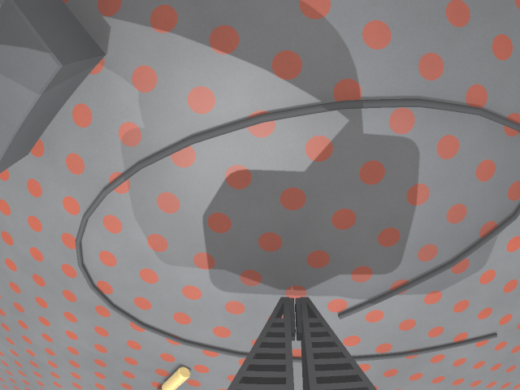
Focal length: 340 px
(1) Which has more distance from the camera: the block located at (19, 80) or the spot at pixel (68, 302)?
Solution: spot at pixel (68, 302)
(2) Which has more distance from the camera: the spot at pixel (200, 339) or the spot at pixel (200, 267)?
Solution: spot at pixel (200, 339)
(3) Which has more distance from the camera: the spot at pixel (298, 368) or the spot at pixel (484, 304)?
Solution: spot at pixel (298, 368)
(4) camera to the spot at pixel (508, 185) distance pls
Answer in centimetres. Digits only.
Solution: 12.1
(5) Roughly how far is the spot at pixel (298, 368) from the block located at (19, 80) in the actual scene (centimetres)? Digits only.
Solution: 20.5
